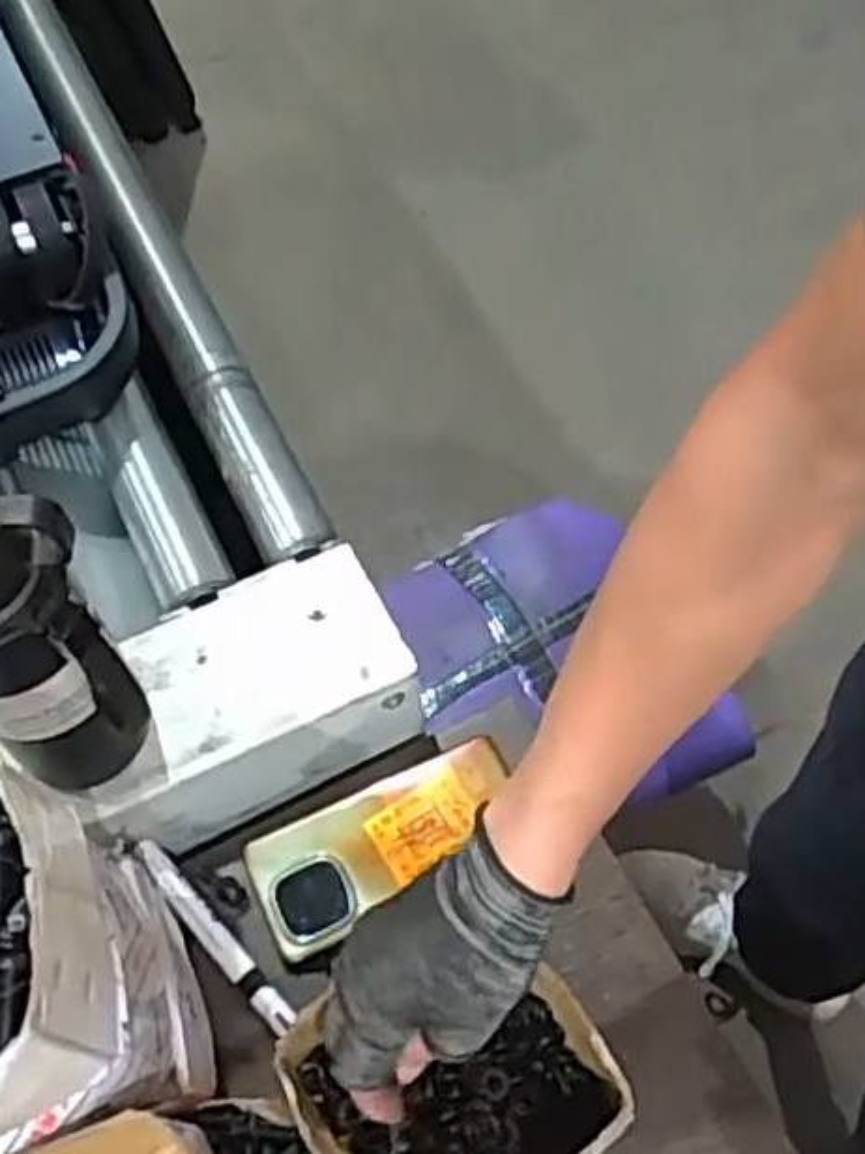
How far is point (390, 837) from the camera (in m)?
0.675
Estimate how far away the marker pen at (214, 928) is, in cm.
65.8
